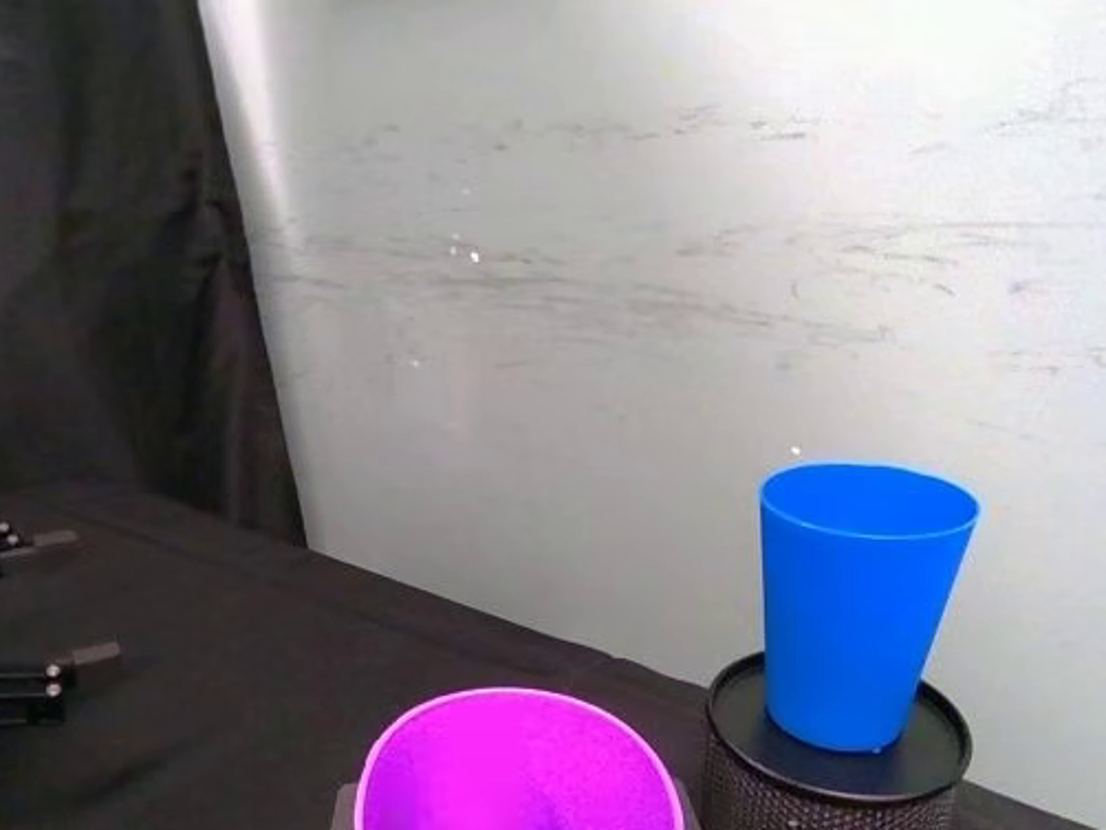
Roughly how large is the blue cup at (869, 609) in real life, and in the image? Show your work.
True size ≈ 9.4 cm
Edges: (869, 465), (869, 749)
Size in the image = 749 - 465 = 284 px
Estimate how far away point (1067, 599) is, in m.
0.615
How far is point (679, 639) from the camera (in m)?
0.842
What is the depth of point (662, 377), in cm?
75.4
